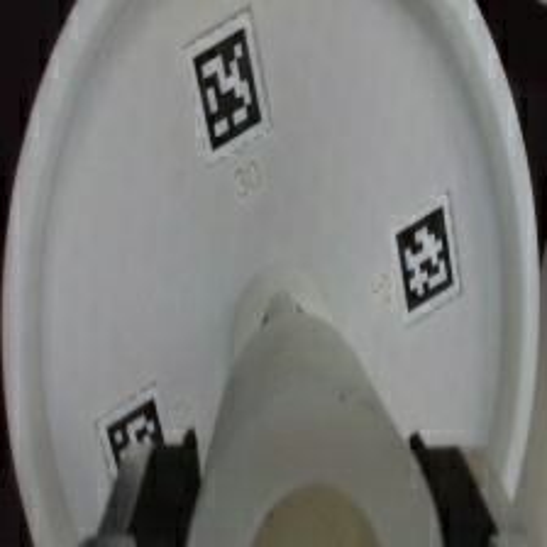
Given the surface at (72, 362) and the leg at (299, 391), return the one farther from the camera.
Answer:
The surface at (72, 362)
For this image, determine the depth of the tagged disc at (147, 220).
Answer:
About 0.143 metres
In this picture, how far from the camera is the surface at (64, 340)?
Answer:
About 0.145 metres
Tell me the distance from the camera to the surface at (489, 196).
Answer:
About 0.152 metres
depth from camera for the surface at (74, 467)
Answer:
About 0.151 metres
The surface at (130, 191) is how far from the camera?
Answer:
About 0.141 metres
